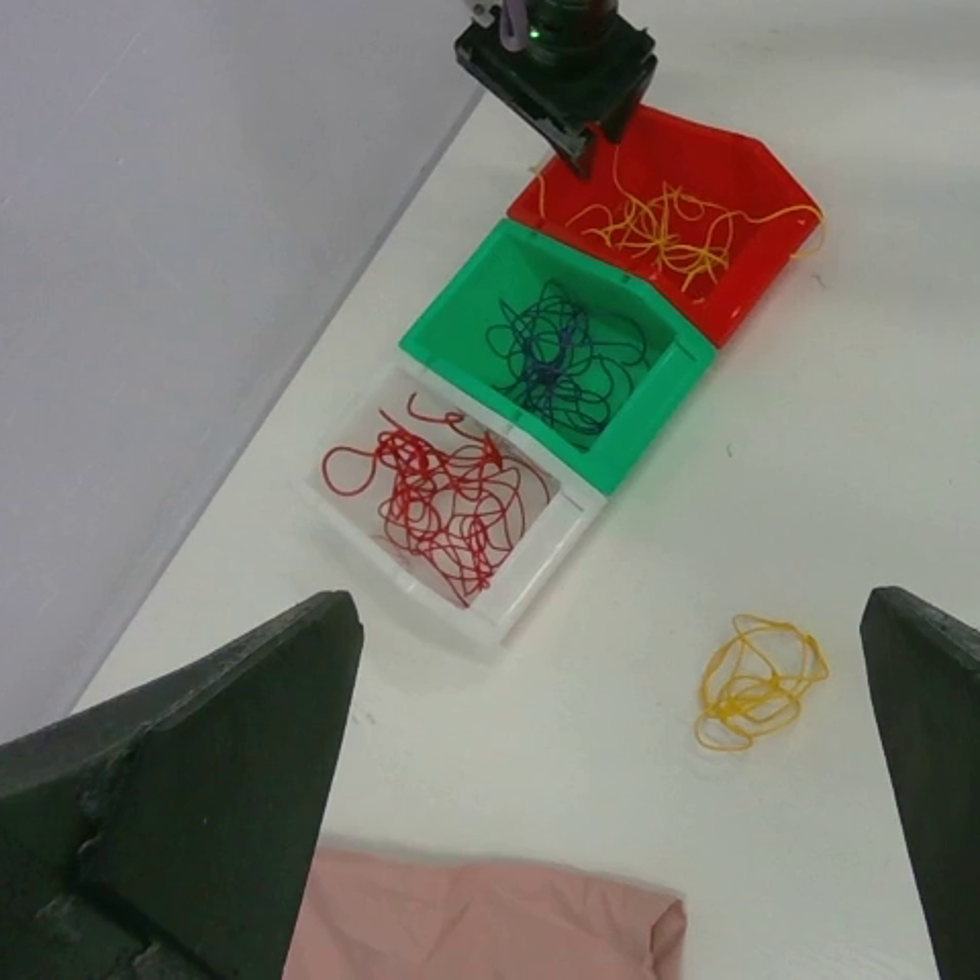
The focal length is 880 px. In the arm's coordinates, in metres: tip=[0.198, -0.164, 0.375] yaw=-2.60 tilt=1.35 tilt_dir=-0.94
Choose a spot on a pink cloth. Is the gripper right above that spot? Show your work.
Pink cloth: at (495, 919)
Going straight down, the gripper lands at: (884, 815)
Offset right in the picture ~ -0.216 m
Offset up in the picture ~ -0.046 m
Picture right, in the arm's axes = (cos(yaw), sin(yaw)) = (cos(-2.60), sin(-2.60)) = (-0.857, -0.516)
Picture up, in the arm's axes = (-sin(yaw), cos(yaw)) = (0.516, -0.857)
Move = offset right * picture right + offset up * picture up = -0.216 * (-0.857, -0.516) + (-0.046) * (0.516, -0.857) = (0.161, 0.151) m
Target = tip + move = (0.198, -0.164) + (0.161, 0.151) = (0.359, -0.013) m
Length of the move = sqrt(0.161**2 + 0.151**2) = 0.221 m
Lined up (within 0.02 m)? 0.221 >= 0.02, so no
